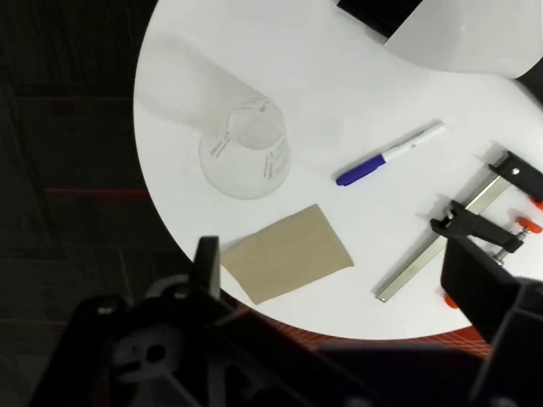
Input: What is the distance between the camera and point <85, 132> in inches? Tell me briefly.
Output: Around 48.3 inches.
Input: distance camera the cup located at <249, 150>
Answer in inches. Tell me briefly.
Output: The cup located at <249, 150> sits about 19.8 inches away.
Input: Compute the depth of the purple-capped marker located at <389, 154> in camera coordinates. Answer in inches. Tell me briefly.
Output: 19.8 inches, roughly.
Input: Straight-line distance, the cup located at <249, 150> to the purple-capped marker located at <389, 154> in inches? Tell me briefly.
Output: 6.6 inches or so.
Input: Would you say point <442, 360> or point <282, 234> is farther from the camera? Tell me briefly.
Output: Point <282, 234>, it's more distant.
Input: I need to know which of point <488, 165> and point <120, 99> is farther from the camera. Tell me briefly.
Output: Point <120, 99>, it's more distant.
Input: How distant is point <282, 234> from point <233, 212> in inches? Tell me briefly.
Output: Approximately 2.9 inches.
